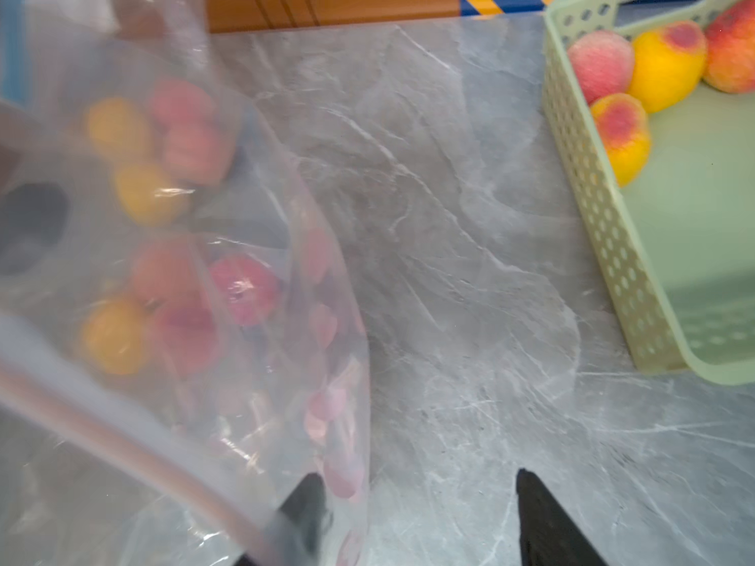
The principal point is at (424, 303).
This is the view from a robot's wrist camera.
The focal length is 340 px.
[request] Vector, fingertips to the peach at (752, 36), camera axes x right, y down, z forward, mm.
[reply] (268, -245, 179)
